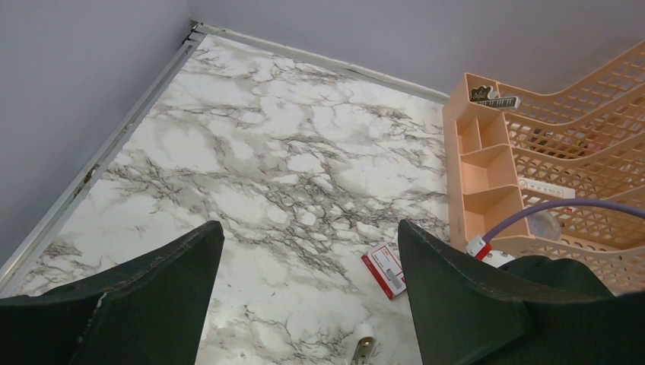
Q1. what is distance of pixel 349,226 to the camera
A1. 48.2cm

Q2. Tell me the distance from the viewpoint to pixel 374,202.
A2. 51.4cm

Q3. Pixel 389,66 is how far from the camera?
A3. 68.3cm

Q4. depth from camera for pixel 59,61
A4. 40.5cm

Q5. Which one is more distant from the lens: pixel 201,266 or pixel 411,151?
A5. Pixel 411,151

